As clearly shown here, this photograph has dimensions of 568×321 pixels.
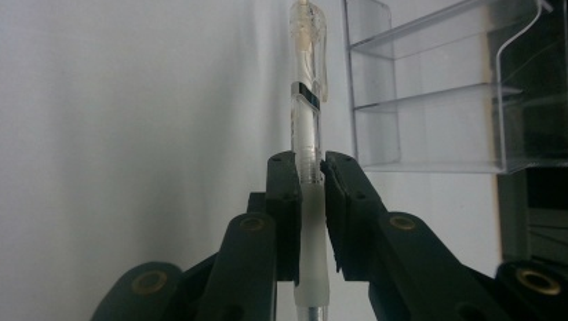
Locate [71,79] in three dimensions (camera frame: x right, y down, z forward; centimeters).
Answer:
(-7.7, -3.0, 10.7)

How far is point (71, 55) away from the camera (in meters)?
0.107

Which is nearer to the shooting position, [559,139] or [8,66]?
[8,66]

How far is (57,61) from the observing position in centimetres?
10.5

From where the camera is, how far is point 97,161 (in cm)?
11.2

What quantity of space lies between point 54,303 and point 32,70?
3.18 inches

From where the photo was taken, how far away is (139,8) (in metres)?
0.122

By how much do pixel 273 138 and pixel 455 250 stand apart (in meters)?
0.246

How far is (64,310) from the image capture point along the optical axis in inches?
4.13

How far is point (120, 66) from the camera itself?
0.117 meters

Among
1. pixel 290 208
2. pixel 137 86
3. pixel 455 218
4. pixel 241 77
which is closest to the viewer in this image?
pixel 290 208

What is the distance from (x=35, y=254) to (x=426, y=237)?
12.1 cm

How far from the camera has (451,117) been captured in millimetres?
153

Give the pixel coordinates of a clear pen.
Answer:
[308,126]

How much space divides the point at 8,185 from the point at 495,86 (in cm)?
19.5

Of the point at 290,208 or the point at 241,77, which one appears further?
the point at 241,77

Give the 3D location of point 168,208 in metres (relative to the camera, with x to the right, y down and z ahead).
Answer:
(-0.049, 0.021, 0.128)

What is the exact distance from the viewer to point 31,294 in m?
0.100
